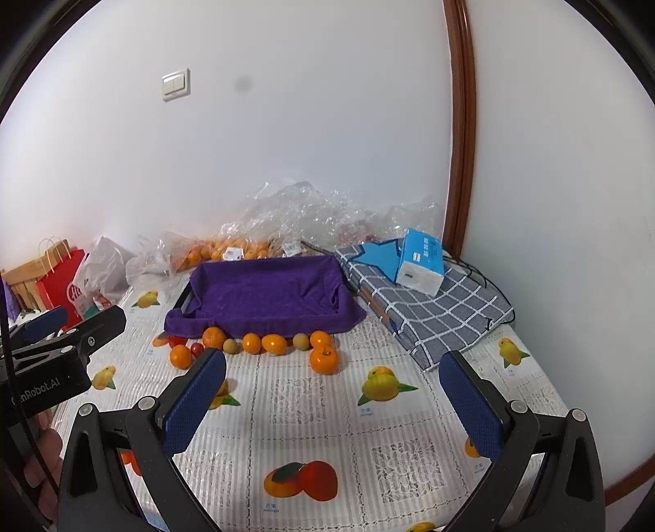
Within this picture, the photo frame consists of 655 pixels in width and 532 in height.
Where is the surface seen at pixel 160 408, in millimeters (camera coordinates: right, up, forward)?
(-56, -42, 60)

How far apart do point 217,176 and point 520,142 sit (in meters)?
0.781

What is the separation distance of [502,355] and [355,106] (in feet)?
2.166

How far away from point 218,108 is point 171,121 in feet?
0.489

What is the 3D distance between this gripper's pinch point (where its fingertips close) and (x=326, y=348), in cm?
22.8

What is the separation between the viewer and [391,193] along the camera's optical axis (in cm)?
68.5

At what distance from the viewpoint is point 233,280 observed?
0.549m

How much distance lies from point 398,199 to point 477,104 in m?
0.389

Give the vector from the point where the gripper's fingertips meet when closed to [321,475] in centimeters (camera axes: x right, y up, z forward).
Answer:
(-1.4, -18.6, 9.2)

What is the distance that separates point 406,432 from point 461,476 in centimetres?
9.7

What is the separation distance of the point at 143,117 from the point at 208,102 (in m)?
0.223

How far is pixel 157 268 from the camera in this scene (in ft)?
1.713

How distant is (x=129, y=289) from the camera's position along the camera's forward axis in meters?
0.524

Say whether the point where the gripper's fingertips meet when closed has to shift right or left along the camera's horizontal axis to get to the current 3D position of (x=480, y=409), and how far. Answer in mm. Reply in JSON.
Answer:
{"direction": "right", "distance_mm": 50}

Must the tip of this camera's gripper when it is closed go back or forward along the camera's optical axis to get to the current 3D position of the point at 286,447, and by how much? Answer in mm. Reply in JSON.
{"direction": "forward", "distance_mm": 124}

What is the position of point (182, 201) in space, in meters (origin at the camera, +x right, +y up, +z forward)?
(-0.442, 0.230, 0.624)

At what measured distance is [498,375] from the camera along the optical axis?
314mm

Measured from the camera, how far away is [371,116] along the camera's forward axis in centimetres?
56.7

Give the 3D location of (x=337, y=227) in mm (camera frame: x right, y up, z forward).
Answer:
(13, 136, 661)

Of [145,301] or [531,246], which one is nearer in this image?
[531,246]

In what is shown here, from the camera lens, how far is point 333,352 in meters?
0.347

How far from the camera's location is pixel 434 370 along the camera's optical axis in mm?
342

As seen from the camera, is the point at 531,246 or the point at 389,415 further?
the point at 531,246

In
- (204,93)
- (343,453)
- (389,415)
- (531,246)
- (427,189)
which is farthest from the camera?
(427,189)

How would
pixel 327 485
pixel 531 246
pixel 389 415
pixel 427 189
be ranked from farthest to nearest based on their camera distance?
pixel 427 189
pixel 531 246
pixel 389 415
pixel 327 485

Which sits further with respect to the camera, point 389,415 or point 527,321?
point 527,321

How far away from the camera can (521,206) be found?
0.445m
